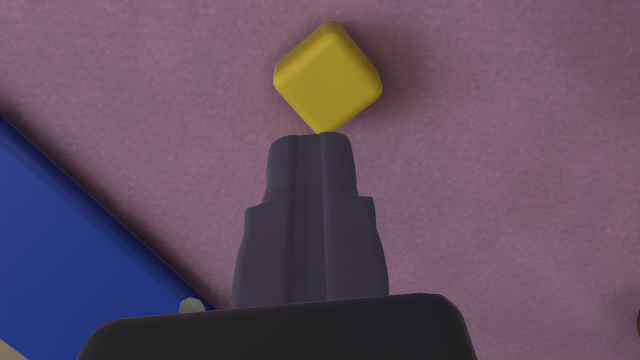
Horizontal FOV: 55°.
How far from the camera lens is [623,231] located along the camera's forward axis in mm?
300

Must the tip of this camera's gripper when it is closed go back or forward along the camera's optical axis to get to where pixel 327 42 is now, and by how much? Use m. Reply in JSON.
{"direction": "forward", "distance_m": 0.062}

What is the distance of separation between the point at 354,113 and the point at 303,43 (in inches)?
1.37

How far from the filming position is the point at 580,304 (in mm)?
318

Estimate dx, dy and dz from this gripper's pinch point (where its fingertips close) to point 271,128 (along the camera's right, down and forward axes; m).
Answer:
(-0.020, -0.018, 0.105)

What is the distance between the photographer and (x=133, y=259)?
0.945 feet

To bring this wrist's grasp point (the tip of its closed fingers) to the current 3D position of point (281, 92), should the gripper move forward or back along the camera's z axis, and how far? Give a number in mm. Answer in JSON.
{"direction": "forward", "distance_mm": 72}

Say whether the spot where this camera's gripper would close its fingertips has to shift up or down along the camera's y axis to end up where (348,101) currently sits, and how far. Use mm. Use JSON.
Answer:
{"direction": "up", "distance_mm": 26}

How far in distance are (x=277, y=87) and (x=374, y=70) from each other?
0.133 feet

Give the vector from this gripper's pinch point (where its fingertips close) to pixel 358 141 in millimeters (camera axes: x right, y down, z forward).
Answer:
(20, -12, 109)

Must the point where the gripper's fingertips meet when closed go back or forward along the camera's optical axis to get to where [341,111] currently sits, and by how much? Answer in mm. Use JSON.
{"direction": "forward", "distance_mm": 74}

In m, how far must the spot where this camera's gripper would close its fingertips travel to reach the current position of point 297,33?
0.10

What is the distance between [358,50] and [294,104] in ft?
0.11

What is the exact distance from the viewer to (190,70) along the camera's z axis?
0.26 meters

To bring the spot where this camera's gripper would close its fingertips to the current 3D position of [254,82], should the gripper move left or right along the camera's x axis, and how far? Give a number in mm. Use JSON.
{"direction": "left", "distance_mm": 26}

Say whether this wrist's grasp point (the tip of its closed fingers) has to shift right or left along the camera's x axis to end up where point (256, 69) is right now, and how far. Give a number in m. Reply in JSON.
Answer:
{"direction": "left", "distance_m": 0.025}

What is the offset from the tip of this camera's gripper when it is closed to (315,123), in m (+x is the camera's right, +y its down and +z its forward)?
(0.000, -0.018, 0.077)

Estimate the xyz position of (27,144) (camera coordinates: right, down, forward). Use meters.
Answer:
(-0.127, -0.015, 0.266)

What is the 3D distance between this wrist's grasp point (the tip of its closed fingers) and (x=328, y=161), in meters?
0.02

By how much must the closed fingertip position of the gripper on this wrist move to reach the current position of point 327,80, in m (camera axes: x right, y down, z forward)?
(0.005, -0.033, 0.068)
